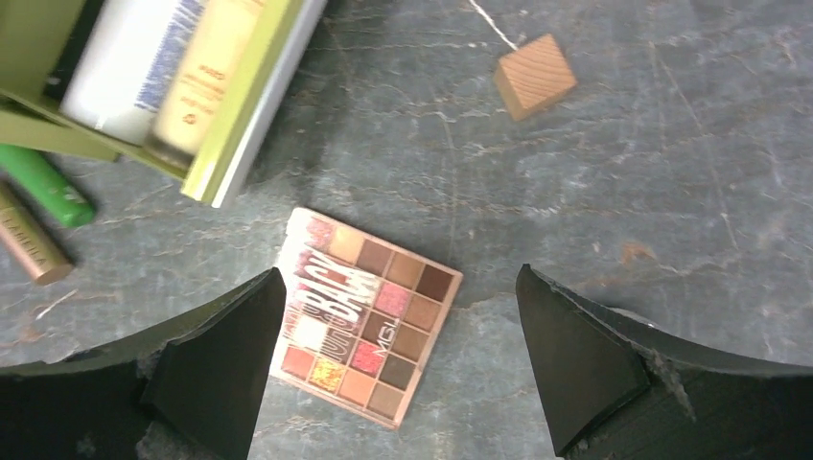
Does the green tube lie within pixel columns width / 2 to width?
no
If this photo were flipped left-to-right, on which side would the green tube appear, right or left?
right
